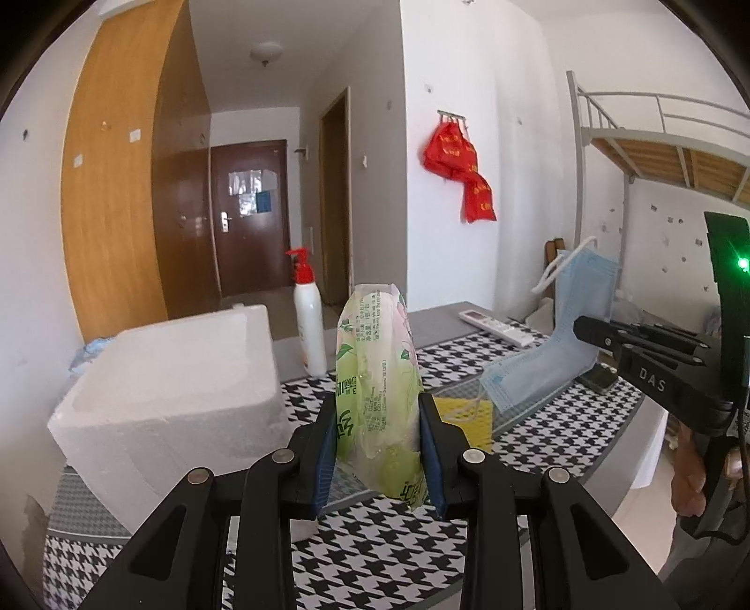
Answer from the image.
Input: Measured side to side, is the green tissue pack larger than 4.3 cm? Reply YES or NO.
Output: NO.
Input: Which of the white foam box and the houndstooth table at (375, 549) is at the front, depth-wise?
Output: white foam box
